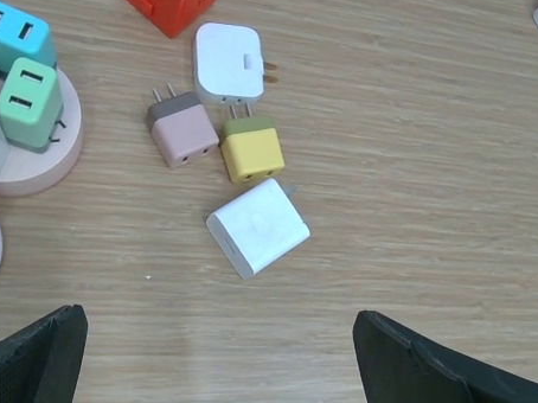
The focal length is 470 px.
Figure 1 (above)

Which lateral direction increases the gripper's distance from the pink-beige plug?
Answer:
Right
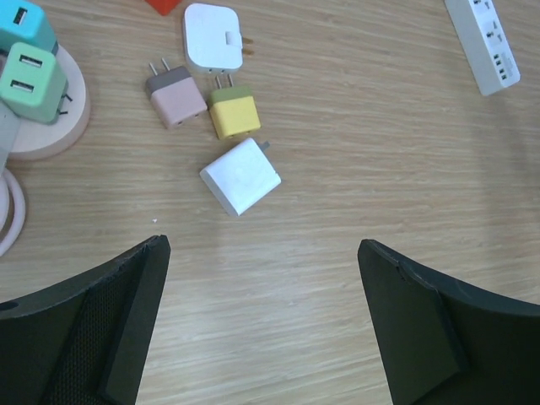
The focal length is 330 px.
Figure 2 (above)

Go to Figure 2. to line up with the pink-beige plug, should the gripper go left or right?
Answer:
Left
